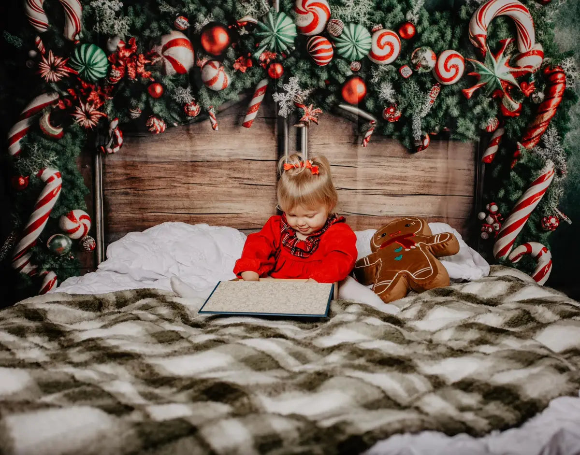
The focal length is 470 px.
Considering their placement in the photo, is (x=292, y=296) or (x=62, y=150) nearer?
(x=292, y=296)

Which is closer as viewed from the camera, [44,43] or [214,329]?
[214,329]

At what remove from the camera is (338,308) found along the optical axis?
1.59m

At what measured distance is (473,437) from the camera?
870 mm

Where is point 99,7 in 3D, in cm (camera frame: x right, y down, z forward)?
(-96, -112, 236)

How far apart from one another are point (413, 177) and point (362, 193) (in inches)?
11.3

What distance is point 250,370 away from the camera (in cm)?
113

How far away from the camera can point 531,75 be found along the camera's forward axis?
2.41m

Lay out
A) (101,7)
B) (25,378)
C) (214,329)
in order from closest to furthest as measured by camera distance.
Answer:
(25,378) < (214,329) < (101,7)

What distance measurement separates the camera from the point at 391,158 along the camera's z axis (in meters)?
2.54

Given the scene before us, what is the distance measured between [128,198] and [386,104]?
1482 mm

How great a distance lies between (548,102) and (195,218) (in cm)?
197

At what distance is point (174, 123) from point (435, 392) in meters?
1.97

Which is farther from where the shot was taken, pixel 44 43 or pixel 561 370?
pixel 44 43

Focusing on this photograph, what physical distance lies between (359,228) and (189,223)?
0.95 metres

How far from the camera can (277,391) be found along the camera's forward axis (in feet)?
3.31

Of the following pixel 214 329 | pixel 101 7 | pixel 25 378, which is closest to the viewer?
pixel 25 378

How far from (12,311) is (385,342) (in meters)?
1.21

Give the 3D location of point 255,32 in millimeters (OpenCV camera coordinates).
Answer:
(-176, -996, 2379)

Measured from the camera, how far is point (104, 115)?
2.45m

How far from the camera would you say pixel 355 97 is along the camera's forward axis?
2443mm

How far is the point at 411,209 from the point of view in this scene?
2.60m

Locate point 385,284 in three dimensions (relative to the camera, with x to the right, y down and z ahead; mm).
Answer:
(369, 221, 1805)
